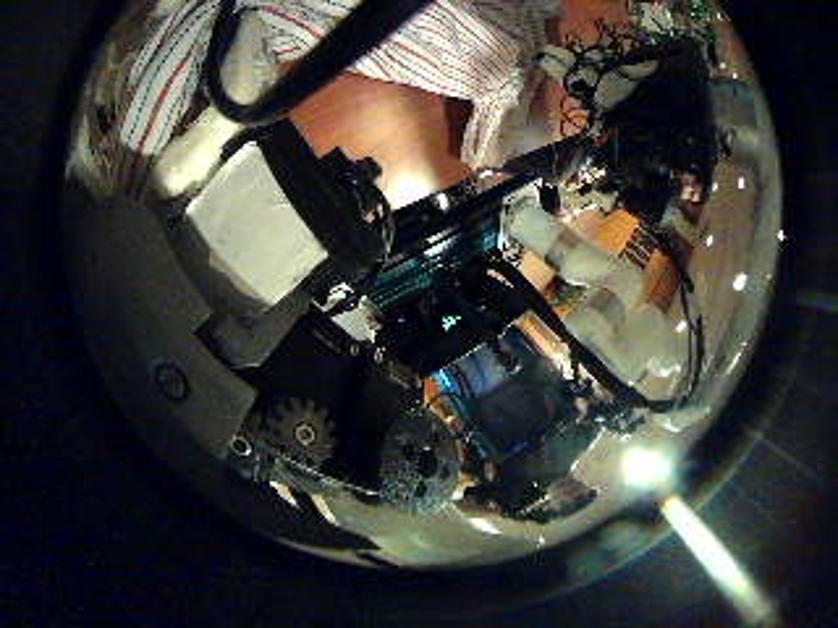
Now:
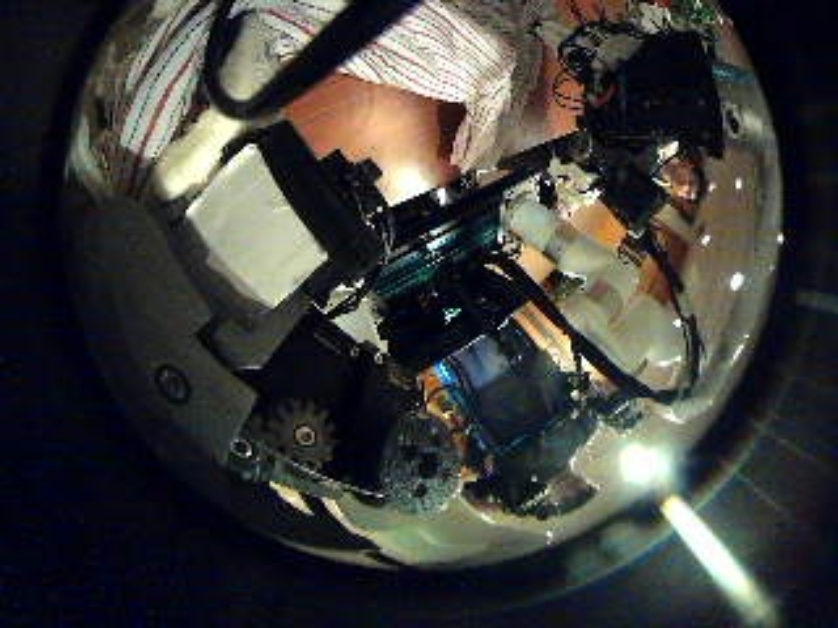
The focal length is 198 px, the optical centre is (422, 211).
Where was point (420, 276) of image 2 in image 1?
[419, 283]
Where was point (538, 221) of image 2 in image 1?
[539, 227]
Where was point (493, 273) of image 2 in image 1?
[494, 280]
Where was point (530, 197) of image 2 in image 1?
[531, 202]
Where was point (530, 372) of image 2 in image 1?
[531, 379]
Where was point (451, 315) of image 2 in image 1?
[451, 323]
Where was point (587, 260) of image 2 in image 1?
[589, 267]
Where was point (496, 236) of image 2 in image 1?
[496, 243]
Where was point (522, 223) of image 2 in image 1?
[523, 229]
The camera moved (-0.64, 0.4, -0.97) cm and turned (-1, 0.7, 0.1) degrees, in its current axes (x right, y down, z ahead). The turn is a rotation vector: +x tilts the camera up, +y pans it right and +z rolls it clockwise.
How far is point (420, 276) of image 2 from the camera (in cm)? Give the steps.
In image 1: (419, 283)
Lens distortion: small
Without the rotation = (419, 283) rotated by (1, -0.7, -0.1) degrees = (417, 279)
Shift in x = 417 - 420 = -3 px, too small to triangulate
Depth: about 43.2 cm
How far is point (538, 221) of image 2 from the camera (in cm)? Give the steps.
In image 1: (539, 227)
Lens distortion: too large to triangulate
Depth: about 39.1 cm
